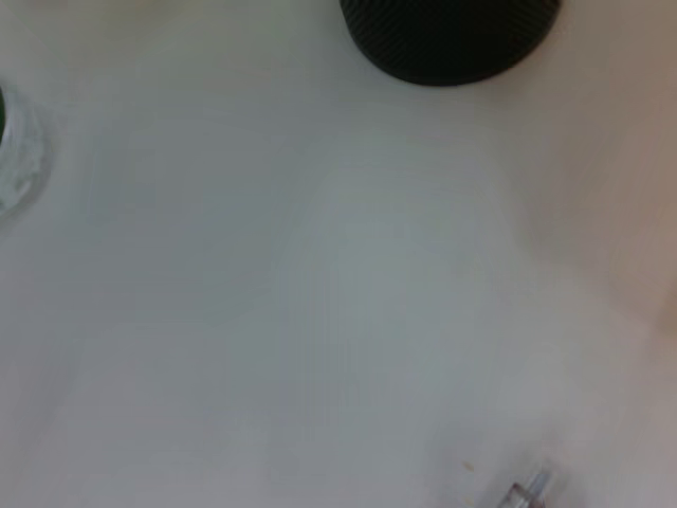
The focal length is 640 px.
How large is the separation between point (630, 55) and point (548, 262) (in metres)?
0.08

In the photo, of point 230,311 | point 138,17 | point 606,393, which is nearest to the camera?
point 606,393

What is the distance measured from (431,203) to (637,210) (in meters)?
0.07

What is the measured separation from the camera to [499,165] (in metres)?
0.22

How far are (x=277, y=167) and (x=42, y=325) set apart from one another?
0.10 meters

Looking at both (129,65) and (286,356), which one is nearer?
(286,356)

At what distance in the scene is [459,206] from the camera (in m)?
0.22

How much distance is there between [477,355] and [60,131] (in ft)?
0.59

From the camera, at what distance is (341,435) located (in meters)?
0.21

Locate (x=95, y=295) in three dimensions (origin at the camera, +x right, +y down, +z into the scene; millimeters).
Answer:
(-91, 15, 235)

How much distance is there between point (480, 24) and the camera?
0.659 ft

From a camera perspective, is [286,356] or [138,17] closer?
[286,356]

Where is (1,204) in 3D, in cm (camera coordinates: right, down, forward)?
(-12.5, -1.8, 23.6)

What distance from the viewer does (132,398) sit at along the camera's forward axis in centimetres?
22.3

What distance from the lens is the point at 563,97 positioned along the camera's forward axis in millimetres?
219

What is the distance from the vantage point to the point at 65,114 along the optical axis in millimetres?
254

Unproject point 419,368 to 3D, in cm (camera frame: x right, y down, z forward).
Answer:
(2.4, 3.7, 20.8)

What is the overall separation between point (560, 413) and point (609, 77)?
0.368 feet

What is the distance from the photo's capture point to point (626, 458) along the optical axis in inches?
7.52

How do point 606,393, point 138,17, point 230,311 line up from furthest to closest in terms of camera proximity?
point 138,17 > point 230,311 > point 606,393

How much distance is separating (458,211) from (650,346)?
7.2 centimetres

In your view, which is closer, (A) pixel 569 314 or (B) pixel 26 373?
(A) pixel 569 314

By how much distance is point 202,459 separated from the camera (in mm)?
214
